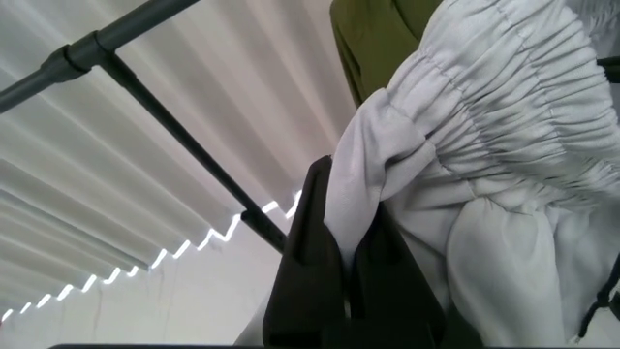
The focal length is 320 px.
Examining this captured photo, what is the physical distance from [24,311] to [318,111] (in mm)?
2373

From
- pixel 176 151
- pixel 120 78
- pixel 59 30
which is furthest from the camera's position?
pixel 176 151

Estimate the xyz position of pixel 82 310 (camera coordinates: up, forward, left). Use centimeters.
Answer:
(-79.6, 184.7, 133.0)

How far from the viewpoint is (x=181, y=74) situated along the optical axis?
1.083 meters

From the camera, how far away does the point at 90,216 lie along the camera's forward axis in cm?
149.2

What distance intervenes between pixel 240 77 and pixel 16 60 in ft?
2.276

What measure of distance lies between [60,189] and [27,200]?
159 mm

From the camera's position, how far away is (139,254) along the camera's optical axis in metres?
1.750

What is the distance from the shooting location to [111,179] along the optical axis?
1355 millimetres

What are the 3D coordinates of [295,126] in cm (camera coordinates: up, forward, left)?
(20.8, 132.0, 4.9)

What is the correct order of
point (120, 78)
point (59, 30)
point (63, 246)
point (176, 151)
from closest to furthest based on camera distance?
point (120, 78)
point (59, 30)
point (176, 151)
point (63, 246)

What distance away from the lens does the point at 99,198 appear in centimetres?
141.8

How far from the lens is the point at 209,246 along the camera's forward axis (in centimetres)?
172.6

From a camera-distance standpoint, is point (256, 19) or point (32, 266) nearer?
point (256, 19)

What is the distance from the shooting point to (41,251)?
1629 mm

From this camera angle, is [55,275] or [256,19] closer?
[256,19]

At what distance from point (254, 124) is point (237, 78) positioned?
0.710 ft

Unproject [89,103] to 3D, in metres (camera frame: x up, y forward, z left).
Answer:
(0.264, 1.127, 0.787)

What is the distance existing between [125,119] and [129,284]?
3.578 ft

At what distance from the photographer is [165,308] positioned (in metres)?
1.593

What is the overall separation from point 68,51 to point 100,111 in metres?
0.917

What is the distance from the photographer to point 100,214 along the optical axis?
149.2cm
